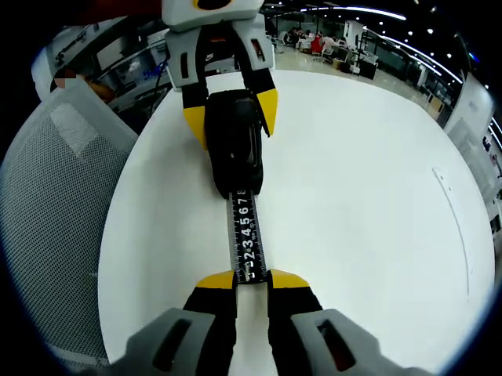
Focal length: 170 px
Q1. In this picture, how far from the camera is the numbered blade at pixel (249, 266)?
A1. Around 11.3 cm.

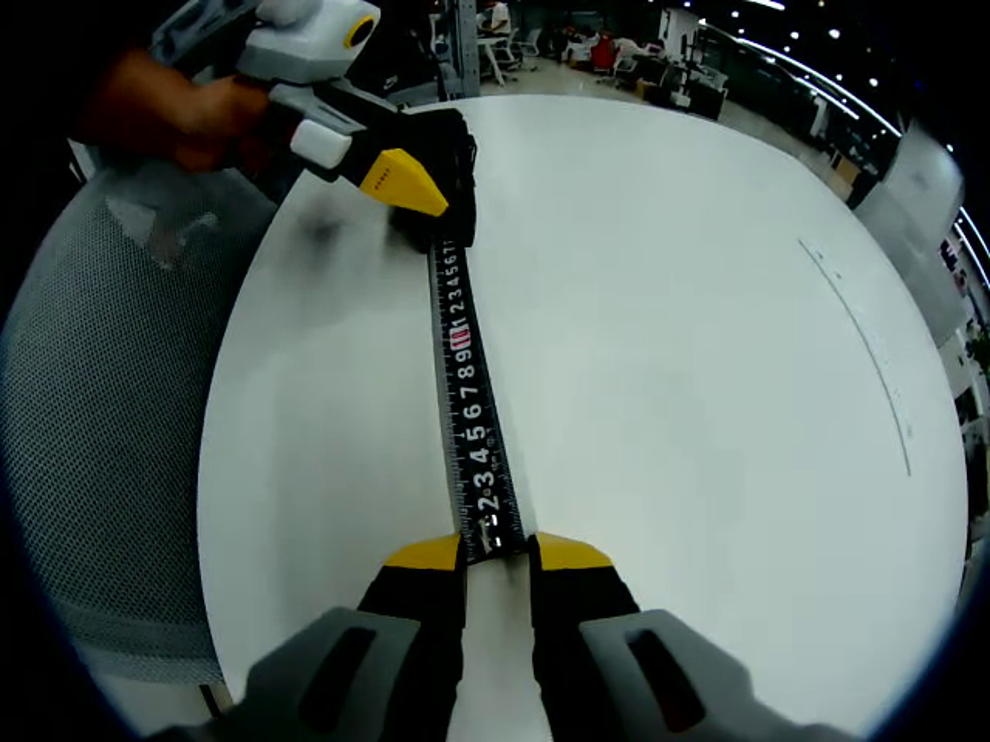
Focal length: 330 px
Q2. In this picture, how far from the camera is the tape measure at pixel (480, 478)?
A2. Around 12.4 cm.

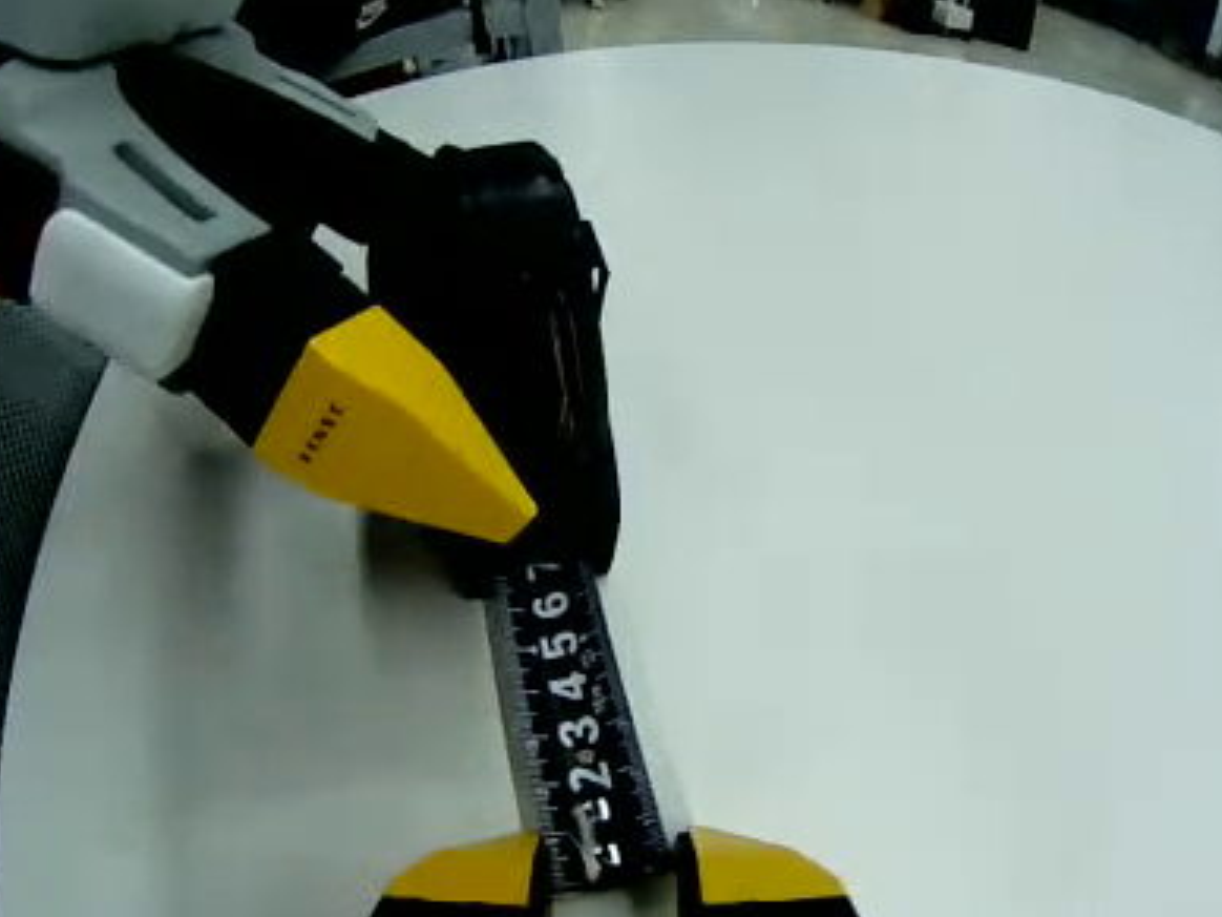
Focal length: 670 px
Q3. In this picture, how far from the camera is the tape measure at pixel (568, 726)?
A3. Around 12.7 cm.

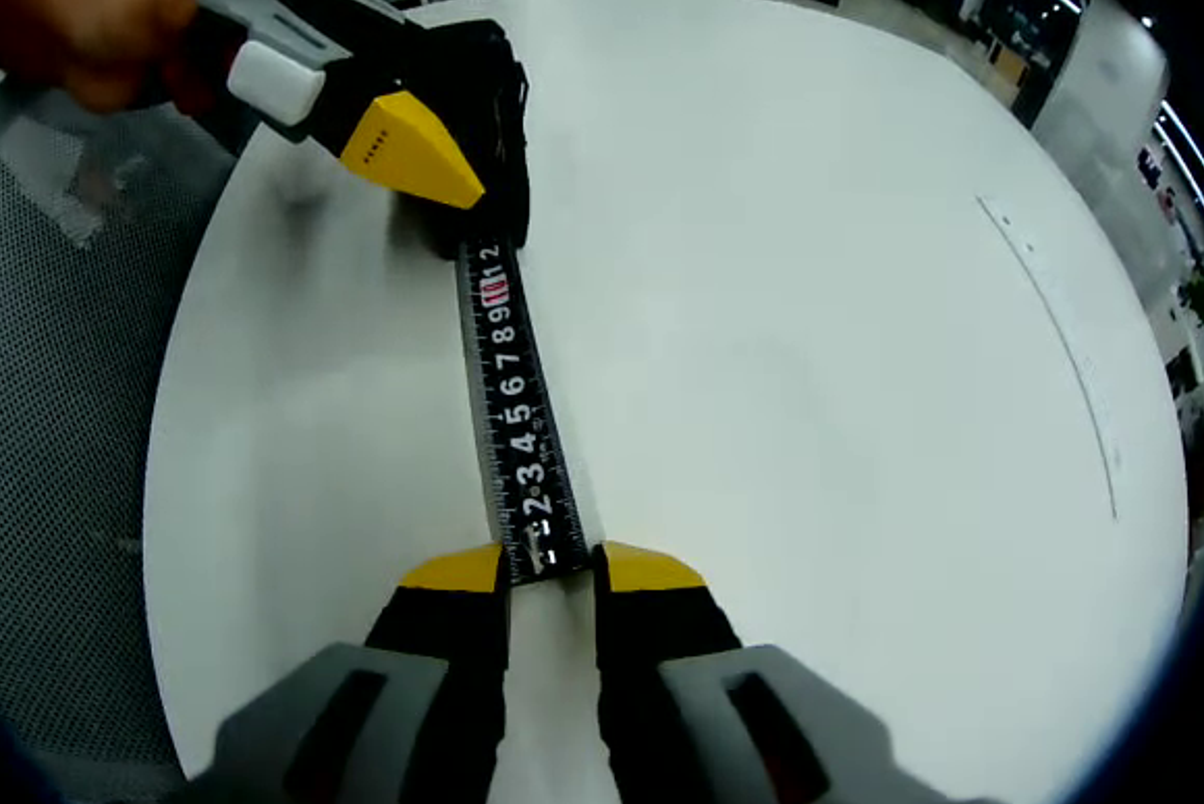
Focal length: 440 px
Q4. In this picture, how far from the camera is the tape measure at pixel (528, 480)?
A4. Around 12.4 cm.

